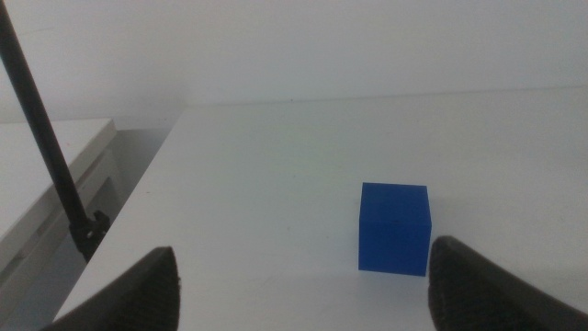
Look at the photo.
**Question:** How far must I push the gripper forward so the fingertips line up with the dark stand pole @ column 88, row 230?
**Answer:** approx. 29.7 centimeters

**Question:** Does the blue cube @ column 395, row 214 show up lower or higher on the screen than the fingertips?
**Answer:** higher

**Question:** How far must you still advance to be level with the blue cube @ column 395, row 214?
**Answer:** approx. 17.2 centimeters

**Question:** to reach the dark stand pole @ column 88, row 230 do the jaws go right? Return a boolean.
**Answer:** false

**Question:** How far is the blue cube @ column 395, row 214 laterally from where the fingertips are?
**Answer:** 7.1 centimeters to the right

